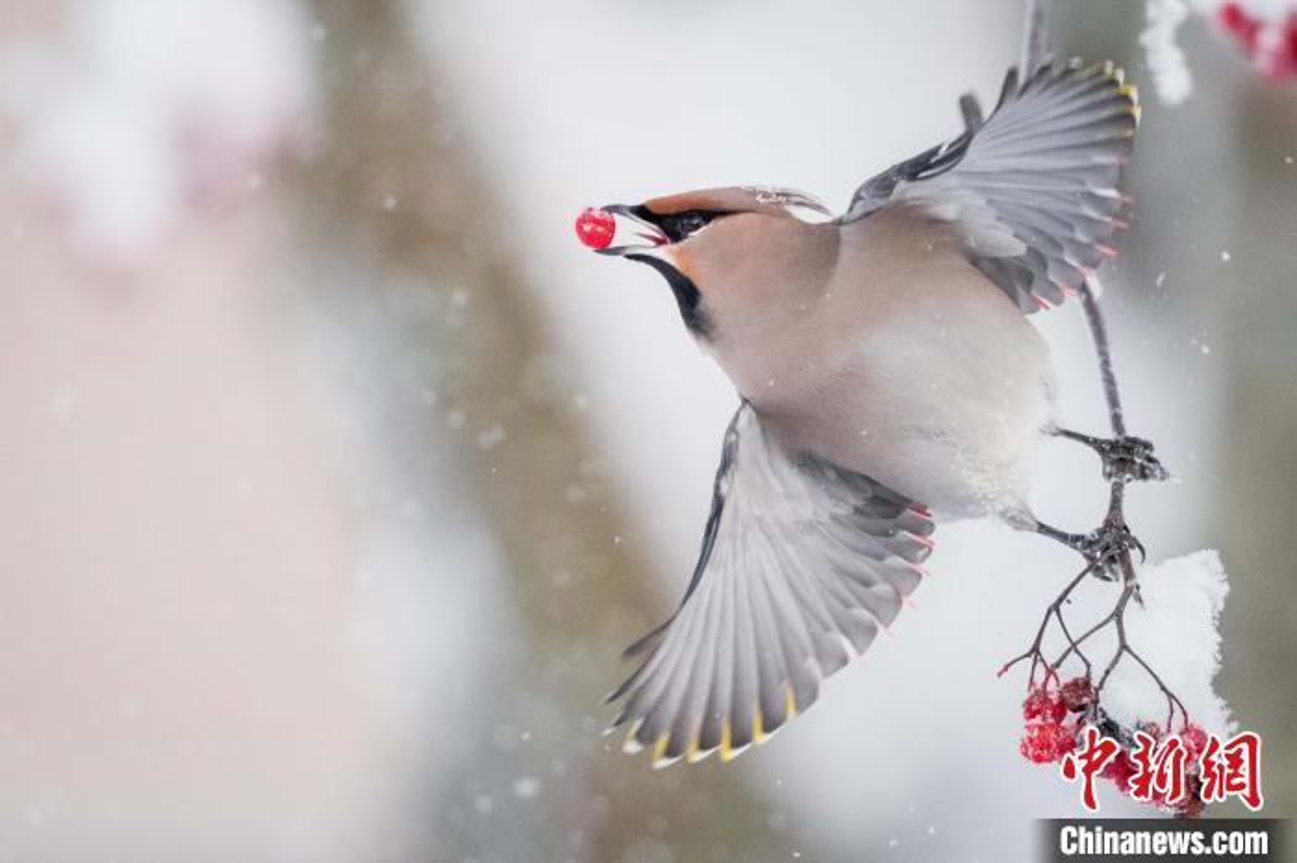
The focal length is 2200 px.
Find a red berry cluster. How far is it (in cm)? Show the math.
Position in the image: (1068, 725)
Edges: (1023, 704), (1201, 782)
Size in the image = √((1201 - 1023)² + (782 - 704)²) = 194 px
Physical size ≈ 4.4 cm
Depth = focal length · physical size / size in the image = 2200 · 4.4 / 194 = 49.9 cm
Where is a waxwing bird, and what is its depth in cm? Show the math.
Position in the image: (868, 389)
Edges: (656, 762), (1073, 62)
Size in the image = √((1073 - 656)² + (762 - 62)²) = 815 px
Physical size ≈ 18.6 cm
Depth = focal length · physical size / size in the image = 2200 · 18.6 / 815 = 50.2 cm
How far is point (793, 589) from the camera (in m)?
0.513
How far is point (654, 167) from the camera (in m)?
0.593
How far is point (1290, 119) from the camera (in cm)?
57.8
